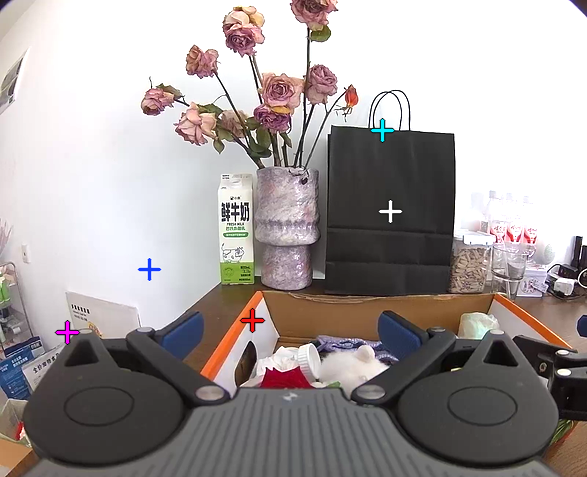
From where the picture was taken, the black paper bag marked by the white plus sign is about 50 cm away.
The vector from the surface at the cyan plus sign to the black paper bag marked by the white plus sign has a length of 16 cm.
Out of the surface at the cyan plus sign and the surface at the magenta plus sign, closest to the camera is the surface at the cyan plus sign.
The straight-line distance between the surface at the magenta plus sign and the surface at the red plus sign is 119 cm.
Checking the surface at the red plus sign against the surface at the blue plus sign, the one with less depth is the surface at the red plus sign.
